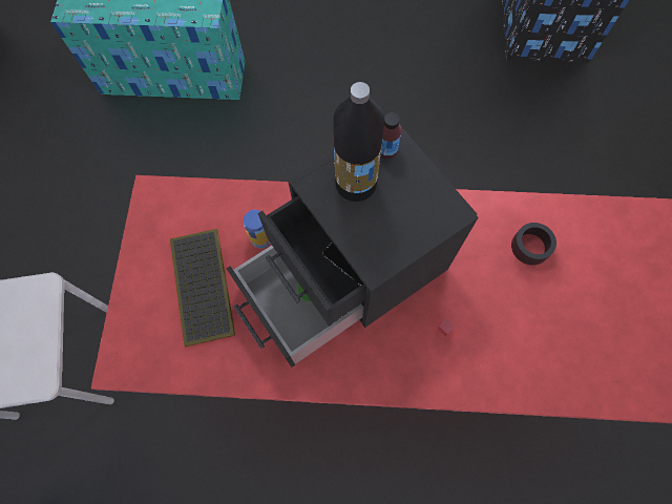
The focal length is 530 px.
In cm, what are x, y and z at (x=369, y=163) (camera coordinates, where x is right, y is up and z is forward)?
(6.0, 16.2, 96.3)

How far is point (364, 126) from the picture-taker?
86.8 centimetres

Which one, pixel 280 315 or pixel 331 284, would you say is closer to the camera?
pixel 331 284

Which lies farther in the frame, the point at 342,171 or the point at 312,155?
the point at 312,155

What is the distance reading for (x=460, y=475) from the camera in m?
2.032

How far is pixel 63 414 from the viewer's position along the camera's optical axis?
213.2 cm

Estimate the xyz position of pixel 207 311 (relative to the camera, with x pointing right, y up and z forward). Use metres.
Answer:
(-0.332, -0.153, 1.361)

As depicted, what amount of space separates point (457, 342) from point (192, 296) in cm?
69.2

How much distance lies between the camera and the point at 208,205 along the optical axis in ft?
4.870

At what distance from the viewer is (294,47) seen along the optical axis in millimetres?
2749

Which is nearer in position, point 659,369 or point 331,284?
point 331,284

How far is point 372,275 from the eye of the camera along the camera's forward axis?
1.047 meters

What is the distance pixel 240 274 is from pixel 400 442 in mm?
1145

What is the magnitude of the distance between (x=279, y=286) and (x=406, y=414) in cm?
101.6

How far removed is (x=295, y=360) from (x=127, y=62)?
182.3 centimetres

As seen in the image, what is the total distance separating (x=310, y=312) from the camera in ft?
4.450

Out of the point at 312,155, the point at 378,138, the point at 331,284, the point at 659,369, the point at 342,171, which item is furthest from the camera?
the point at 312,155

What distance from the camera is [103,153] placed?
2.547 meters

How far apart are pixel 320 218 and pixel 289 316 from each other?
363 millimetres

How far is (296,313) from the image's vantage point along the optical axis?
1356mm

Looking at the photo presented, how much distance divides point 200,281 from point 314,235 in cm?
35.8

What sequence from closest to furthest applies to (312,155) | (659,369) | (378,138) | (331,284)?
1. (378,138)
2. (331,284)
3. (659,369)
4. (312,155)

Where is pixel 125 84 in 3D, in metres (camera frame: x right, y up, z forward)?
(-1.027, 0.817, 2.575)
